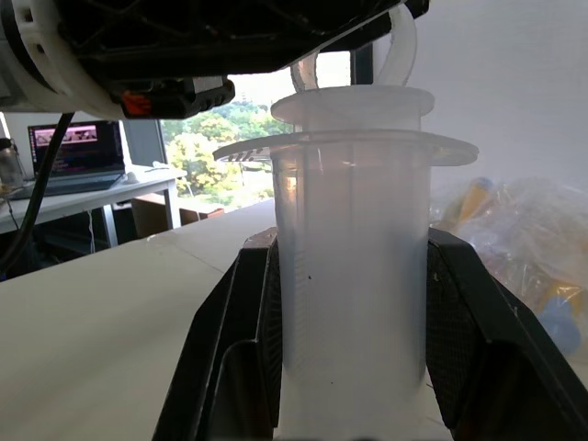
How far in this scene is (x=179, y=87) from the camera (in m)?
0.125

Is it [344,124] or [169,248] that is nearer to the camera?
[344,124]

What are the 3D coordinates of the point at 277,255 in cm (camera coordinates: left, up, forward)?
(0.3, -0.9, 8.6)

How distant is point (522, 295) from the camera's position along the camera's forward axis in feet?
0.982

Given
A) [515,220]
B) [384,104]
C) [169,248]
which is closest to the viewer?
[384,104]

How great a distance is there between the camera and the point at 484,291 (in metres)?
0.064

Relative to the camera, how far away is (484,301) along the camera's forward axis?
62 millimetres

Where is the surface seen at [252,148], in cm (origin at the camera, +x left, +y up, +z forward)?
(0.8, 1.5, 7.5)

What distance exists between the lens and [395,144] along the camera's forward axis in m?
0.070

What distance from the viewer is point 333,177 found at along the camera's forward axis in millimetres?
71

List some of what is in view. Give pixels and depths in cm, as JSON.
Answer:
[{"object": "syringe", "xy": [354, 230], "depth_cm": 7.2}]

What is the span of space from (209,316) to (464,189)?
0.441 meters

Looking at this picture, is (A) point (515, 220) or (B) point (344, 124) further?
(A) point (515, 220)

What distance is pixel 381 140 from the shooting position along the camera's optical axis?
6.9cm

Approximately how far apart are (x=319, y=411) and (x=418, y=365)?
0.024 m

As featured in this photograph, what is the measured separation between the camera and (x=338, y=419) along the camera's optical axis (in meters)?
0.080

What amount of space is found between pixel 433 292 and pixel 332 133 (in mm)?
40

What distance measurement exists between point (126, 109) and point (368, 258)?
10.6 centimetres
